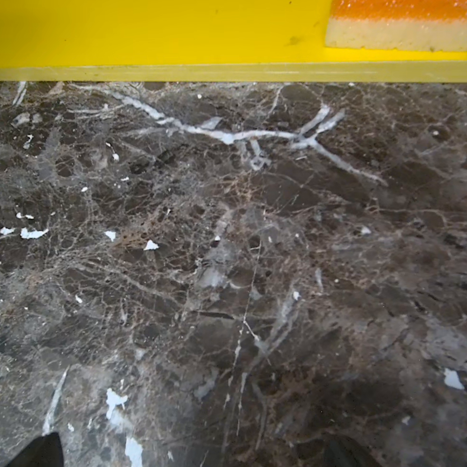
Q: Quick one, camera's view: which side of the orange-yellow sponge is farther from the gripper, right or left?
A: Right
Q: To drag the orange-yellow sponge toward the middle of the image, which side of it do you hold, left or right?
A: Left
